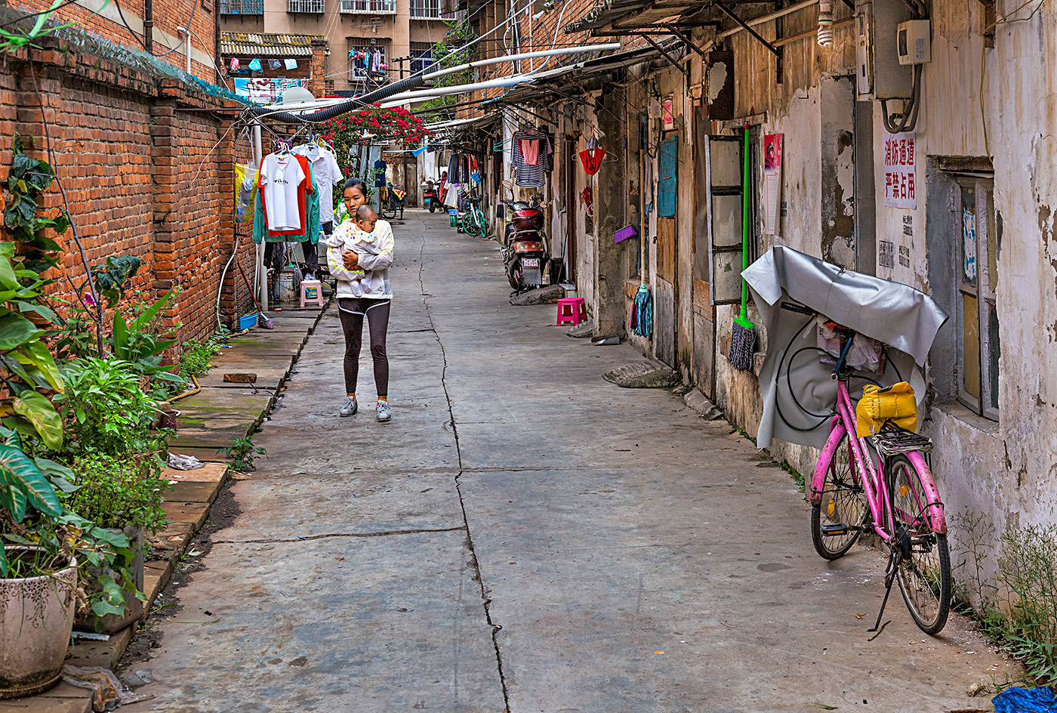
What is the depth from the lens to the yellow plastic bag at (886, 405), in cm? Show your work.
Edges: (856, 410), (917, 410)
Actual size across the view ≈ 27.9 cm
Size in pixels = 917 - 856 = 61 px
Focal length ≈ 1060 px
Distance from the camera = focal length · actual size / size in pixels = 1060 · 27.9 / 61 = 484.8 cm
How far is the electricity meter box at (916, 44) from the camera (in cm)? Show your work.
Edges: (913, 19), (913, 64)
Actual size across the view ≈ 21.3 cm
Size in pixels = 64 - 19 = 45 px
Distance from the camera = focal length · actual size / size in pixels = 1060 · 21.3 / 45 = 501.7 cm
